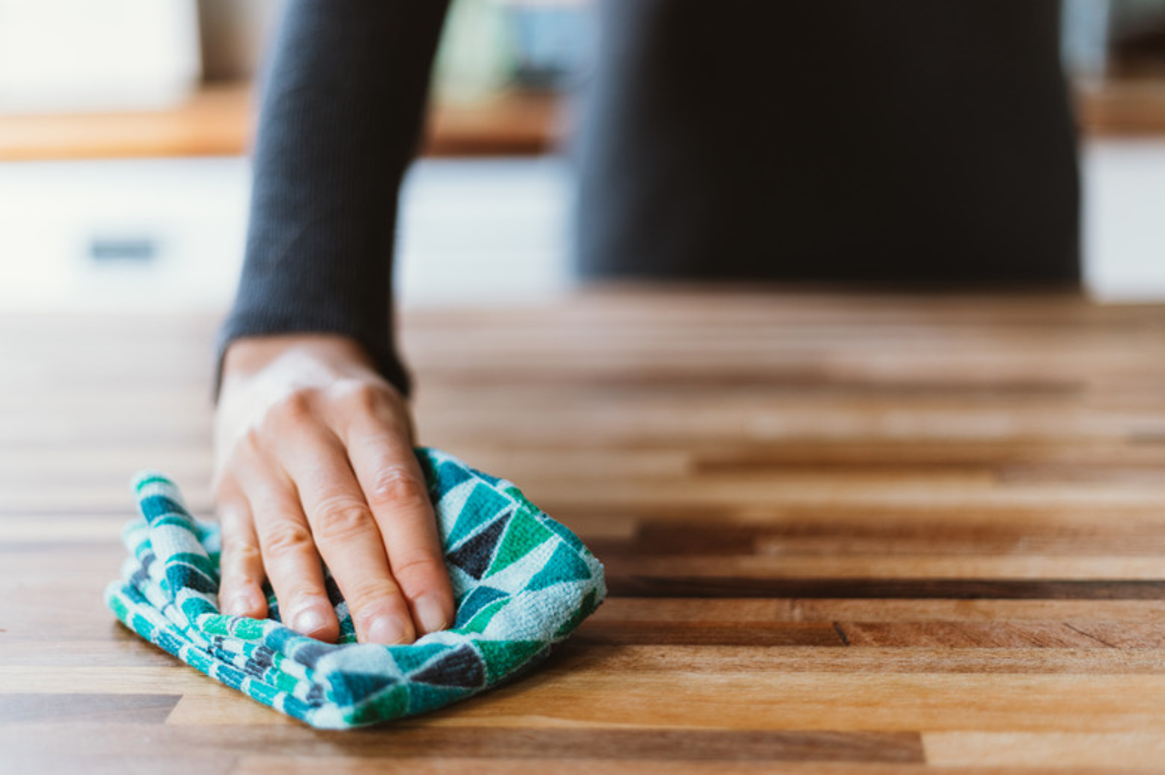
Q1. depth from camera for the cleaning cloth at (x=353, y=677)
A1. 70.8 cm

